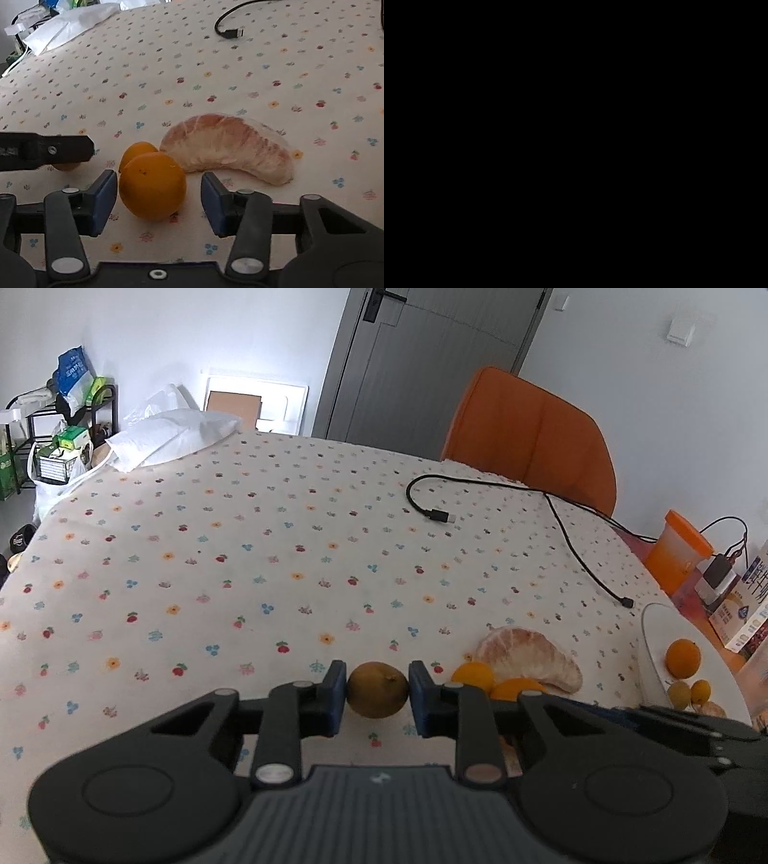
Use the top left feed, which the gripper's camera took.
Judging by the image, how wide do you think the orange at pixel x=152, y=186 is in centimeters? No need to be exact. Number only. Answer: 4
Report the point-to-point distance between the orange at pixel x=152, y=186 and the peeled pomelo segment at pixel x=227, y=147. Use centimeters. No need to be exact. Number only. Answer: 5
